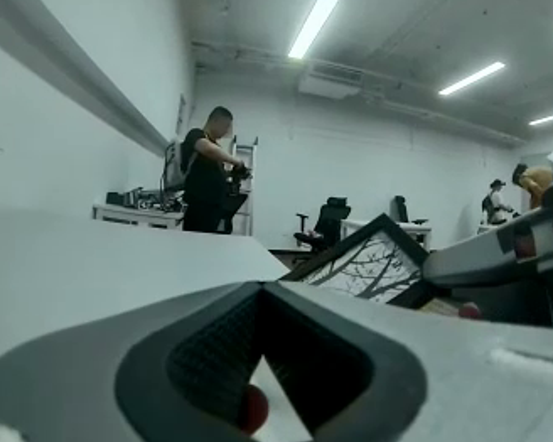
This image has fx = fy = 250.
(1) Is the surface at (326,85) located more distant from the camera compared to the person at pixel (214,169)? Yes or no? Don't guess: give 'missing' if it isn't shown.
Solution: Yes.
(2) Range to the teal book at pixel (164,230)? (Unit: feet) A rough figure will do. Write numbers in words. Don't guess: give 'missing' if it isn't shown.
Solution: missing
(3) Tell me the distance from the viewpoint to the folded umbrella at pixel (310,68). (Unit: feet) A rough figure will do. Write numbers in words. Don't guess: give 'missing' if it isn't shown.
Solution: missing
